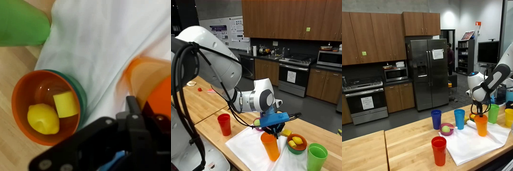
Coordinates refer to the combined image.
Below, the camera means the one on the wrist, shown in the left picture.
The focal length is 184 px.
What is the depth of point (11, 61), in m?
0.354
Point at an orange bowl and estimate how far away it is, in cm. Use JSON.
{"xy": [43, 88], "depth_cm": 33.4}
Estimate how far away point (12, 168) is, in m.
0.400
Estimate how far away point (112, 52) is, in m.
0.302
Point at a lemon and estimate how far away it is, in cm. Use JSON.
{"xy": [43, 119], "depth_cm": 29.2}
